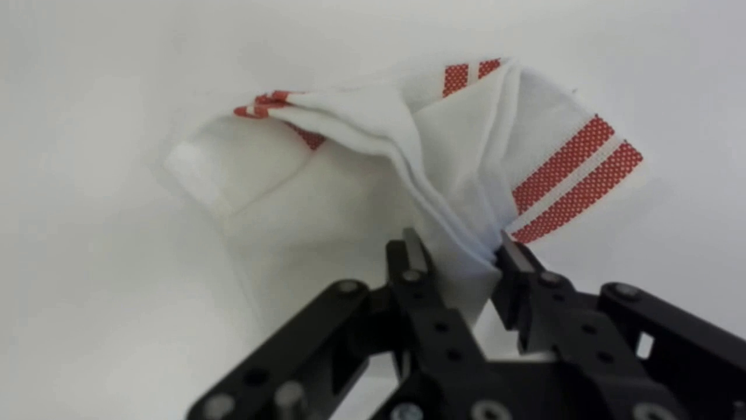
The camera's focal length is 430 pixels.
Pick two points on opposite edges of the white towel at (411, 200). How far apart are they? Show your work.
Real span ≈ 18.1 cm
Opposite edges: (224, 229), (641, 166)
Apparent span = √((641 - 224)² + (229 - 166)²) = 422 px
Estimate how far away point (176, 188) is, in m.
0.231
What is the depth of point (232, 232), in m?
0.202
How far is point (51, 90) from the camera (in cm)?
23.4
